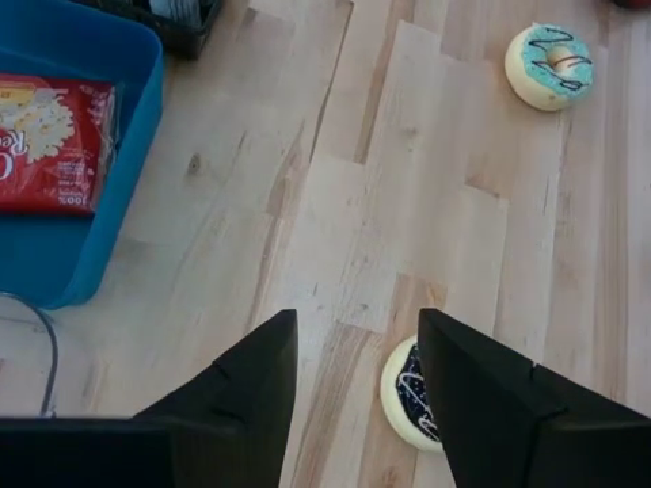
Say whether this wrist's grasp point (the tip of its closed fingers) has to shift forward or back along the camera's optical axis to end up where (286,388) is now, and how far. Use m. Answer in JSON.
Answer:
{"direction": "back", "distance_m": 0.024}

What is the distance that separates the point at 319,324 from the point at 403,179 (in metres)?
0.14

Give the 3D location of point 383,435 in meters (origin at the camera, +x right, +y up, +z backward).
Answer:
(0.041, -0.136, -0.309)

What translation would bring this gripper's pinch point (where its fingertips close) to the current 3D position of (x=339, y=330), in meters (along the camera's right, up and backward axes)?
(0.001, -0.043, -0.213)

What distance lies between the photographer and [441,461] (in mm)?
313

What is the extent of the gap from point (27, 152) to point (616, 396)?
18.56 inches

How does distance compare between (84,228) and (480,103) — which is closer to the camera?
(84,228)

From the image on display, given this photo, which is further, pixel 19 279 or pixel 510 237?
pixel 510 237

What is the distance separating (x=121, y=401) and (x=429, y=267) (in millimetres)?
240

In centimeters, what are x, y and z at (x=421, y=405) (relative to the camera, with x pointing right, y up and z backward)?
(6.3, -10.7, -29.0)

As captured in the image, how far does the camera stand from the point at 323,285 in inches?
12.91

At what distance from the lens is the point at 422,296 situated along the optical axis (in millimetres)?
342

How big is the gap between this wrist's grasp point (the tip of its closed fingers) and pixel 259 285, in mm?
216

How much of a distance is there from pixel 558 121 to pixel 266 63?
10.87 inches

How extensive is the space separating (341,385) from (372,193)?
15.1 centimetres

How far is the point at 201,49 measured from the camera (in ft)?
1.14

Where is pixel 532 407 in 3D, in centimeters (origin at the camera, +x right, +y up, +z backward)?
(2.9, -2.3, -6.1)

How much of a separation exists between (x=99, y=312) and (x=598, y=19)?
1.805 ft

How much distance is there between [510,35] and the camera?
431 mm

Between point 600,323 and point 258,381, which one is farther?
point 600,323

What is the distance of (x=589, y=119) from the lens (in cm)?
42.4

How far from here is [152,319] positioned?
0.30m

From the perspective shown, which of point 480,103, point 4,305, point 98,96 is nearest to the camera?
point 4,305

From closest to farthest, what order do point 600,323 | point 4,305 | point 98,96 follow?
point 4,305 < point 98,96 < point 600,323

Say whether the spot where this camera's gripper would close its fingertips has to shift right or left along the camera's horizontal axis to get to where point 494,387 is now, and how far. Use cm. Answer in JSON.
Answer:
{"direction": "right", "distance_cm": 1.8}

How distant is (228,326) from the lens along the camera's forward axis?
306 millimetres

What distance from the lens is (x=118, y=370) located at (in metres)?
0.28
